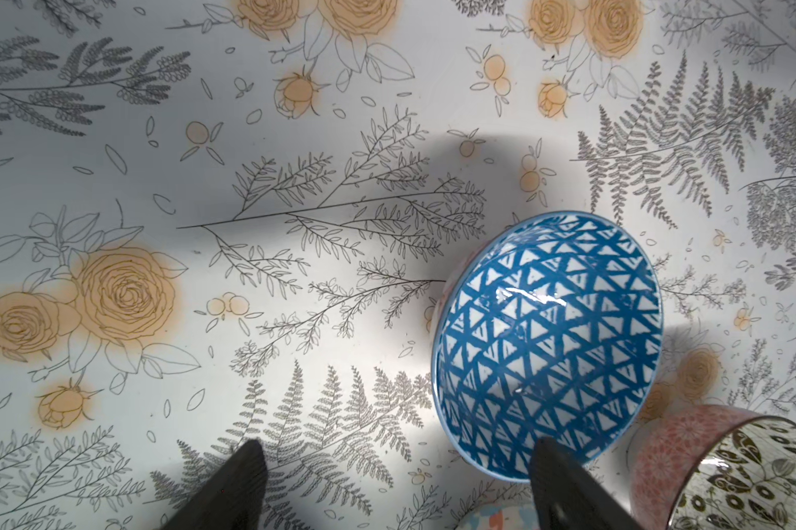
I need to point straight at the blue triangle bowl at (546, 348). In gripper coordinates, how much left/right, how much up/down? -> right: 89 mm, down: 45 mm
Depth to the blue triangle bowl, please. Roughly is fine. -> 200 mm
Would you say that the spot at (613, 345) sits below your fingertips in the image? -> no
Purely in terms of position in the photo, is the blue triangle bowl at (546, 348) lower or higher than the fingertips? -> higher
